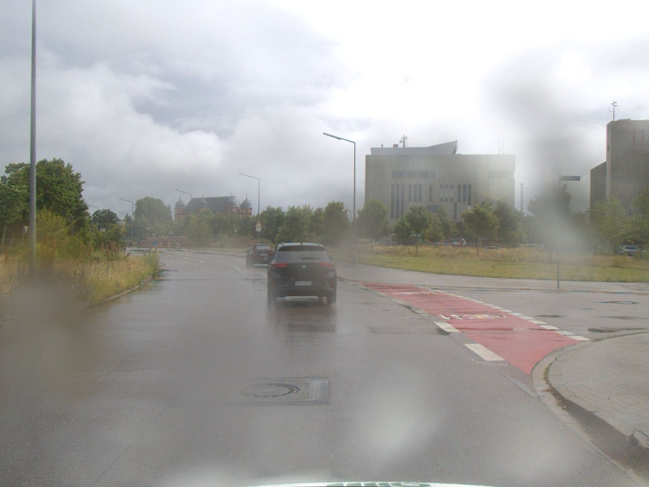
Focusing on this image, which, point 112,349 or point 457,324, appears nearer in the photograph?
point 112,349

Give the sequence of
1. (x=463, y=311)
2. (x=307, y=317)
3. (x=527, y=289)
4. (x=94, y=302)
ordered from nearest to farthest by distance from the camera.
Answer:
(x=463, y=311)
(x=307, y=317)
(x=94, y=302)
(x=527, y=289)

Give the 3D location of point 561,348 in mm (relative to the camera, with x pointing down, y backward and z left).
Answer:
(1455, -9417, -3439)

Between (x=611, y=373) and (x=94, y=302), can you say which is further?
(x=94, y=302)

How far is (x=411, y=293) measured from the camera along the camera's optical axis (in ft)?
68.2

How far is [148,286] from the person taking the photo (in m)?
27.8

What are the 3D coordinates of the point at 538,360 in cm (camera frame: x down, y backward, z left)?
(145, -846, -279)

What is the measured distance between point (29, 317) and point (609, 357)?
1055 cm

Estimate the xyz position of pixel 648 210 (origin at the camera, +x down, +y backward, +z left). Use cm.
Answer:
(-271, -5550, -2785)

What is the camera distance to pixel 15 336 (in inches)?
484

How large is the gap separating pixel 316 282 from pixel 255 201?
198 ft

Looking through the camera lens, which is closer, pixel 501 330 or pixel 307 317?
pixel 501 330

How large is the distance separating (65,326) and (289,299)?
16.8 ft

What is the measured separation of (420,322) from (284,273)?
4.21 m

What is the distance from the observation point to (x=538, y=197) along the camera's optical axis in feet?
159

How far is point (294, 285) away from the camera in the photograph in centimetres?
1553

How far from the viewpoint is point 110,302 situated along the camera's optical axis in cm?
1949

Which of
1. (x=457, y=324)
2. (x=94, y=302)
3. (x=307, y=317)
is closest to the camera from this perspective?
(x=457, y=324)

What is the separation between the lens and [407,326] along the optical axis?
1242cm

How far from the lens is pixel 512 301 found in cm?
1723

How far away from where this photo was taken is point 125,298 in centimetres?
2206

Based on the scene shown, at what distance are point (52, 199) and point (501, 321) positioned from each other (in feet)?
249

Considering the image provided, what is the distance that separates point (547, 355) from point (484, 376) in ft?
5.42
